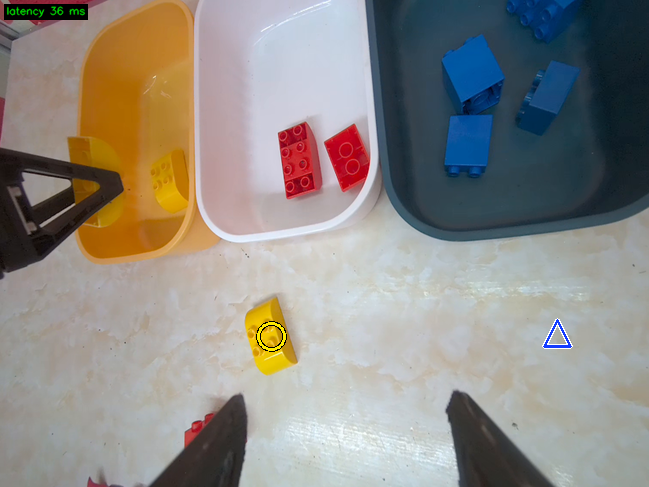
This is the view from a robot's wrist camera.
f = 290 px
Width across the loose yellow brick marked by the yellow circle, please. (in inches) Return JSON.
{"estimate_in": 1.5}
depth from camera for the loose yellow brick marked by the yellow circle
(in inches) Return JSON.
{"estimate_in": 10.6}
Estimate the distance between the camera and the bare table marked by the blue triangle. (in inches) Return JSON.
{"estimate_in": 8.4}
